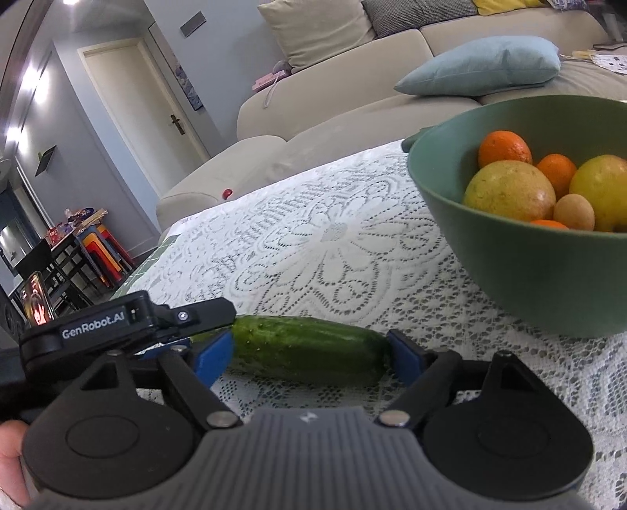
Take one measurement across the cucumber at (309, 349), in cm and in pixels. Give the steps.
Real span ≈ 3.4 cm
Edges: (307, 383), (311, 317)
Span in the image = √((311 - 307)² + (383 - 317)²) = 66 px
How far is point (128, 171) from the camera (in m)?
1.975
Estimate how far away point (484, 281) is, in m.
0.110
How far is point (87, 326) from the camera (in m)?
0.101
